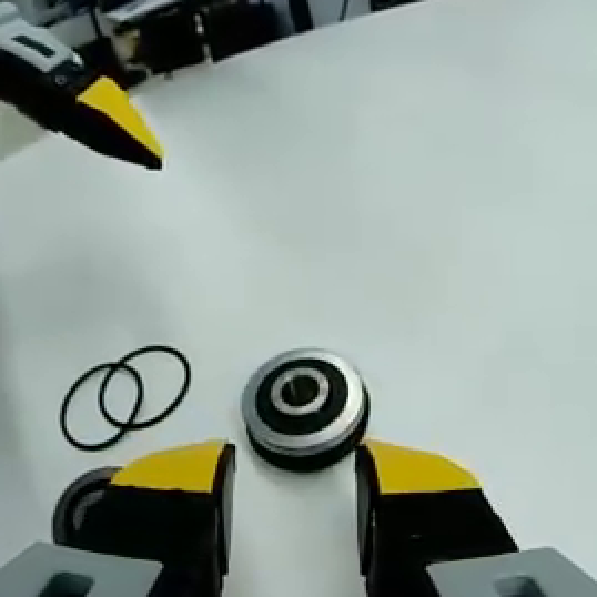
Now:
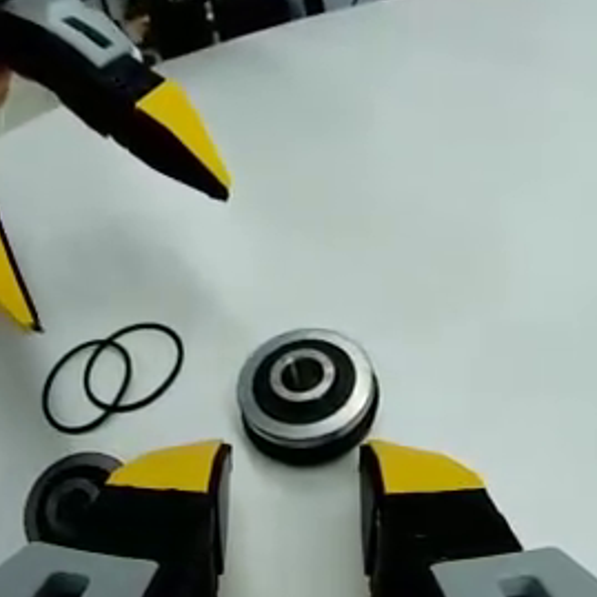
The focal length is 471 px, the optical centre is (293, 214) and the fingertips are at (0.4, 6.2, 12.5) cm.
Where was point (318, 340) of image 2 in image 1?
[314, 359]
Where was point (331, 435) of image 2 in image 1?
[328, 444]
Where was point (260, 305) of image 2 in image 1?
[259, 324]
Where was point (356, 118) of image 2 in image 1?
[342, 138]
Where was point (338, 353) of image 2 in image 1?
[332, 370]
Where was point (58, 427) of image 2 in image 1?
[76, 444]
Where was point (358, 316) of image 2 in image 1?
[347, 331]
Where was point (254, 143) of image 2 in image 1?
[244, 165]
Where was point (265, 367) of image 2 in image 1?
[266, 384]
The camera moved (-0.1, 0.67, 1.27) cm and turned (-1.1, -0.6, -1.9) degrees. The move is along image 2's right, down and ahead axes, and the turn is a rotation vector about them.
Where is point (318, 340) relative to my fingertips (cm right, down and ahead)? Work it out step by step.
Match in image 1: (314, 359)
Lens distortion: small
Corrected for the turn = (314, 359) rotated by (1.1, 0.6, 1.9) degrees = (314, 350)
Disparity in y = 350 - 340 = 10 px
Pixels from centre = 350 - 214 = 136 px
Depth = (focal length * move down - pixels from centre * move ahead) / disparity = (471 * 0.67 - 136 * 1.27) / 10 = (315.57 - 172.72) / 10 = 142.85 / 10 = 14.3 cm
Right of the camera ~ 0.8 cm
Down from the camera ~ 4.0 cm
From the fingertips = (right, down, depth) - fingertips = (0.8, 4.0, 14.3) - (0.4, 6.2, 12.5) = (0.4, -2.2, 1.8) cm
Between the fingers? no
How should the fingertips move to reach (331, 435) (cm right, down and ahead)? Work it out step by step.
Match in image 1: (328, 444)
Lens distortion: too large to triangulate
Estimated depth ~ 11.8 cm
Right of the camera ~ 1.0 cm
Down from the camera ~ 6.1 cm
From the fingertips = (right, down, depth) - fingertips = (1.0, 6.1, 11.8) - (0.4, 6.2, 12.5) = (0.6, -0.1, -0.7) cm
Between the fingers? yes
